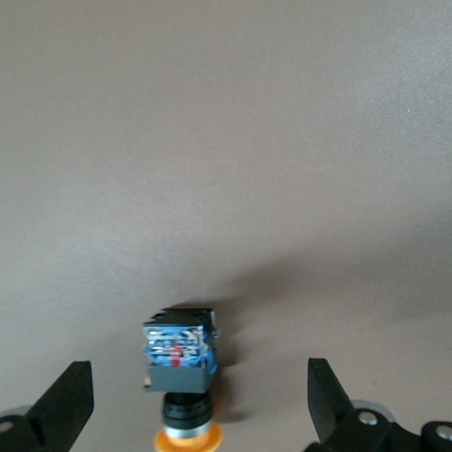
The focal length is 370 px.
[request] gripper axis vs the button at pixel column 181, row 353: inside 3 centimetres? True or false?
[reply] True.
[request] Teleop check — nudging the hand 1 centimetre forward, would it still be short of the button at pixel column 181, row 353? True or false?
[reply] True.
